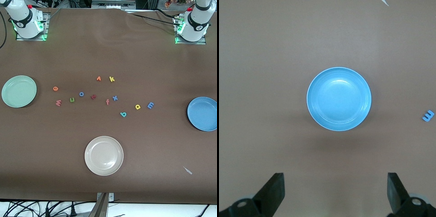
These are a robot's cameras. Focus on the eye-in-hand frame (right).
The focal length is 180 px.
Estimate the distance from the camera to the blue plate at x=339, y=99.
Answer: About 55.4 cm
Is the closest approach of the TCP's axis to the blue plate at x=339, y=99 within 4 cm? Answer yes or no.
Answer: No
